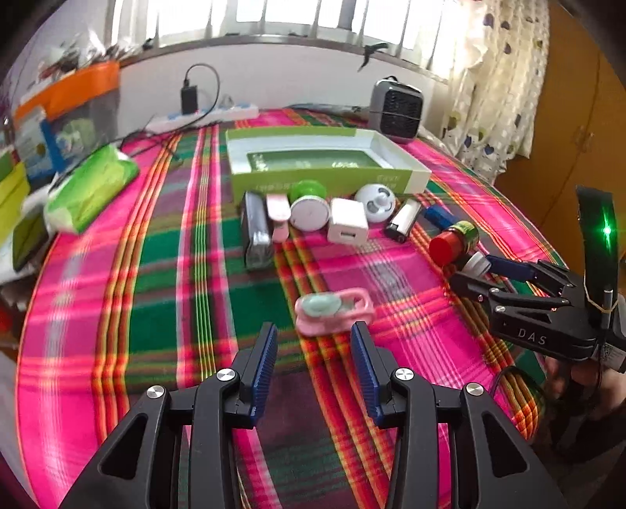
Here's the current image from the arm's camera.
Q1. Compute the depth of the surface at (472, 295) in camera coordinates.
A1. It's 15.5 cm away.

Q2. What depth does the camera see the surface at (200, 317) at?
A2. 14.1 cm from the camera.

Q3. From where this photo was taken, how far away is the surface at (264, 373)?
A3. It's 8.6 cm away.

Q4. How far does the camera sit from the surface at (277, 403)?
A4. Around 11.3 cm.

